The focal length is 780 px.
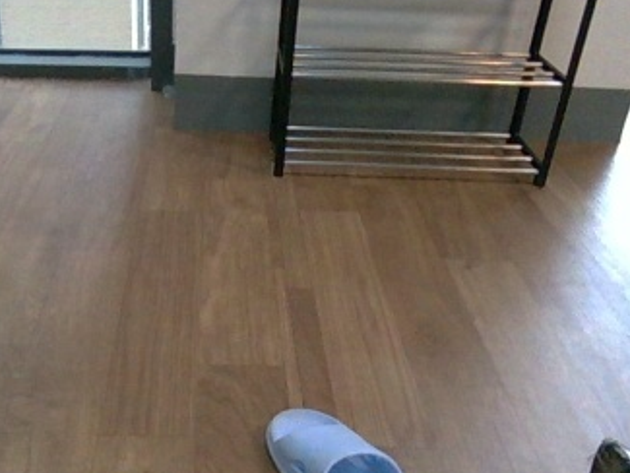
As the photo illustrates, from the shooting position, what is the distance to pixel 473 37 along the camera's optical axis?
1556mm

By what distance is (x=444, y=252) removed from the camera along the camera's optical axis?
1199 mm

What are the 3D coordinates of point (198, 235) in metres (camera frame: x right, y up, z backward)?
(-0.178, 0.001, -1.175)

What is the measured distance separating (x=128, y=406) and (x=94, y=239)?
0.39 m

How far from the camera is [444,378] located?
3.049 ft

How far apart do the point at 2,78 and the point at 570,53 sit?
122.8 cm

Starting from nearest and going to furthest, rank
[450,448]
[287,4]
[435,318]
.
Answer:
1. [450,448]
2. [435,318]
3. [287,4]

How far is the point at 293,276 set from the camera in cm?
109.7

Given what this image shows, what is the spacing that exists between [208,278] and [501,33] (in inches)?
32.31

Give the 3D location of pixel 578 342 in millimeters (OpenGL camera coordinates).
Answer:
(329, -136, -1026)

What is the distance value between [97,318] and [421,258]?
486mm

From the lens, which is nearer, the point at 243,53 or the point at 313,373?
the point at 313,373

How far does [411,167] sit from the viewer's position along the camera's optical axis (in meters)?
1.46

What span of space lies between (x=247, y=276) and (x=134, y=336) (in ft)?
0.68

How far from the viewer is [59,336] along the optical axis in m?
0.92

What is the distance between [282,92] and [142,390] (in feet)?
2.34

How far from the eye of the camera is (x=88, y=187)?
1.29 meters

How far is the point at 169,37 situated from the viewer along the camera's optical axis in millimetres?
1741

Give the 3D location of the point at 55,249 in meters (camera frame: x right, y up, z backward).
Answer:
(-0.382, -0.018, -1.102)

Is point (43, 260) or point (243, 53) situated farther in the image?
point (243, 53)

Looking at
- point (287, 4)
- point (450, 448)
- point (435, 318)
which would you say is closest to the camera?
point (450, 448)

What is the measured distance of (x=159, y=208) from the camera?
4.077ft

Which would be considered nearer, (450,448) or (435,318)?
(450,448)
